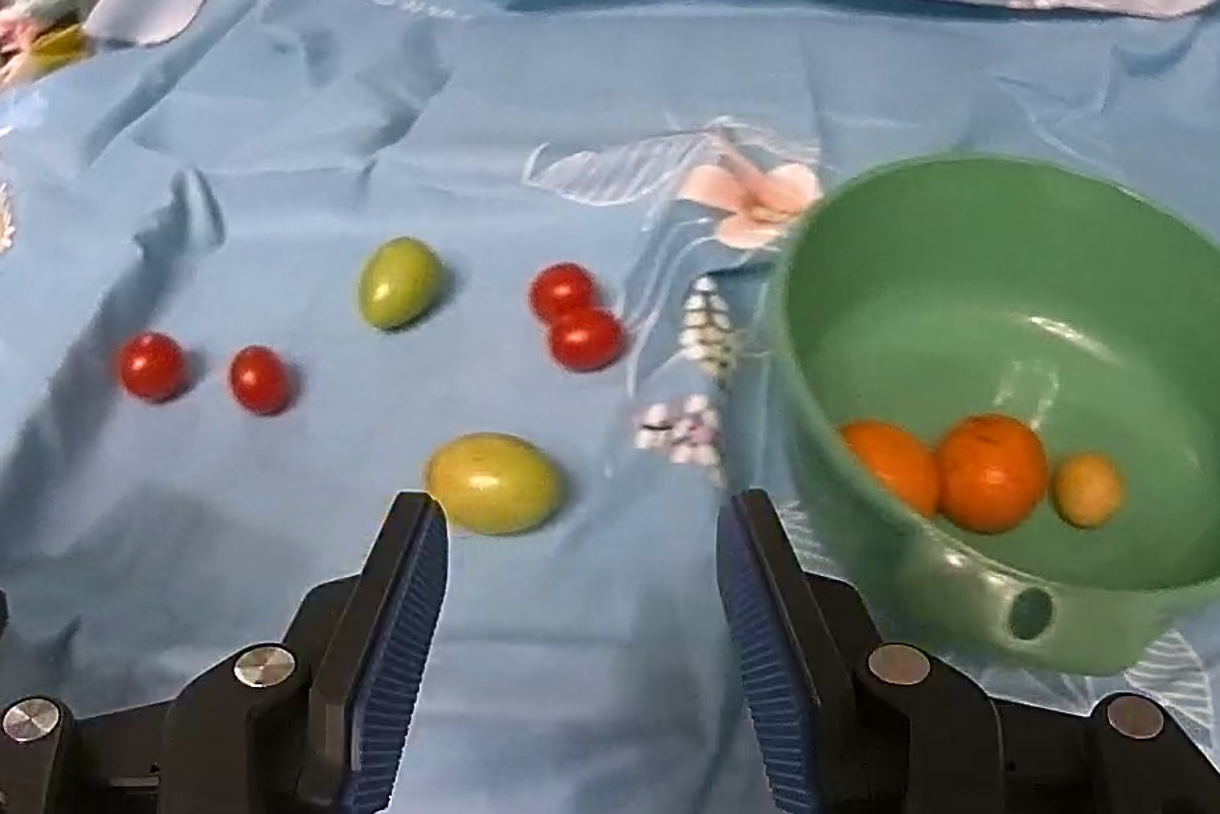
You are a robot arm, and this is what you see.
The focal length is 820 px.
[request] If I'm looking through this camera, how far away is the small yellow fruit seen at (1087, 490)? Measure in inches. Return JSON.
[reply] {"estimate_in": 9.9}
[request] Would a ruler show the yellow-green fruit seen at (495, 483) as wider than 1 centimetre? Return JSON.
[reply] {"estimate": true}
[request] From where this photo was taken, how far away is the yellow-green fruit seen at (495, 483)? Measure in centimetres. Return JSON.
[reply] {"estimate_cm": 26.2}
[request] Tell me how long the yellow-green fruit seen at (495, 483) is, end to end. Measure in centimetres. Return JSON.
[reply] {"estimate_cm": 4.9}
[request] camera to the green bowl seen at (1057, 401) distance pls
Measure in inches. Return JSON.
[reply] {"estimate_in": 11.7}
